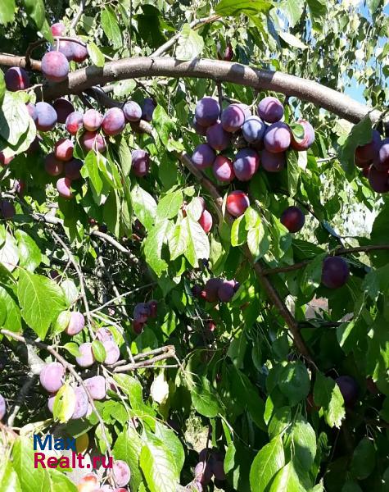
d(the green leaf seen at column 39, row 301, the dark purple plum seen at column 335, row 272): 36.6 centimetres
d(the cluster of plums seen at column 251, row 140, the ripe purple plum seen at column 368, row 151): 13.9 centimetres
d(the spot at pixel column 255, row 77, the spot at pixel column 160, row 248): 23.8 centimetres
